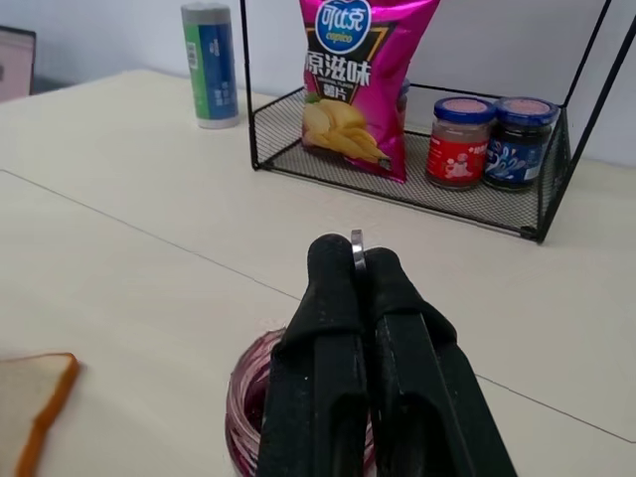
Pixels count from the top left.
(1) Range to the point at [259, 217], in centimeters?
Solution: The camera is 36.5 cm from the point at [259, 217].
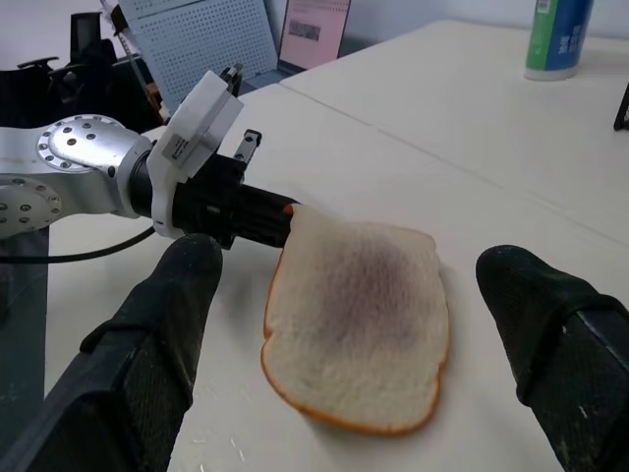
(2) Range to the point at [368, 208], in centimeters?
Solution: The camera is 35.3 cm from the point at [368, 208].
